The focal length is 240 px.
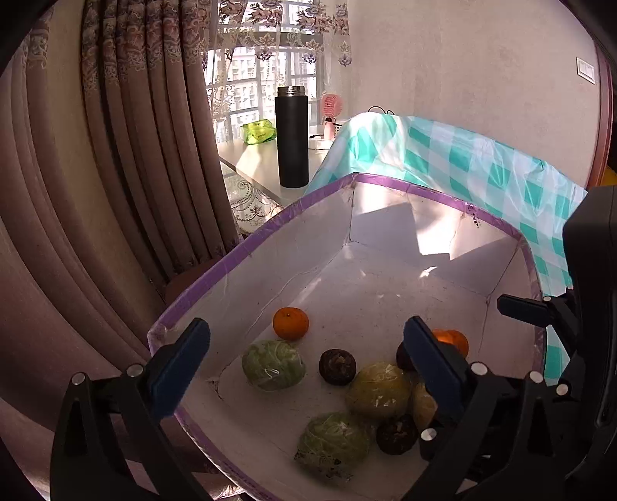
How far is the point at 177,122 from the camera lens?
49.9 cm

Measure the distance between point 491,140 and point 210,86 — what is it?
92.4 cm

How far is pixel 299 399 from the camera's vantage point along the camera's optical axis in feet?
0.659

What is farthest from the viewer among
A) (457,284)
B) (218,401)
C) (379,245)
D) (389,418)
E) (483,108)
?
(483,108)

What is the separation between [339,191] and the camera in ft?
0.958

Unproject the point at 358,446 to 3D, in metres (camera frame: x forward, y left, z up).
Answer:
(0.138, -0.040, -0.153)

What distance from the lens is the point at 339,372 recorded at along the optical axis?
20.2 cm

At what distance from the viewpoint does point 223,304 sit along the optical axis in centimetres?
19.8

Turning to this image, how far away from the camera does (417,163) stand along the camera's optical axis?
41.5cm

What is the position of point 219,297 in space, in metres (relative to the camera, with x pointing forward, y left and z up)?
(0.191, 0.076, -0.038)

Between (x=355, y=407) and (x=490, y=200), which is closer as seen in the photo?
(x=355, y=407)

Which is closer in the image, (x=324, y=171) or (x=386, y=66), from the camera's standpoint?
(x=324, y=171)

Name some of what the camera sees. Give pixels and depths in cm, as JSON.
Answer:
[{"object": "wrapped green fruit", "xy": [273, 364], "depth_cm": 18.6}, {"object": "teal checked cloth", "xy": [482, 166], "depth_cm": 43.2}, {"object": "dark round fruit", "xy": [338, 366], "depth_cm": 20.6}, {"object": "black flask", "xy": [292, 137], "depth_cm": 42.9}, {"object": "pink fan", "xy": [332, 116], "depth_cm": 74.7}, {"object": "green packet", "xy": [258, 132], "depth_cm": 81.6}]

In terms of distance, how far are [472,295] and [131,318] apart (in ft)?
1.964

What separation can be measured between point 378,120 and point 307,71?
88.2 cm

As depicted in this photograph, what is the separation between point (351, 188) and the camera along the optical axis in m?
0.308

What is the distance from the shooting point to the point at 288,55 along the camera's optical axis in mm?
809

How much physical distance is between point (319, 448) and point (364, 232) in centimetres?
29.1
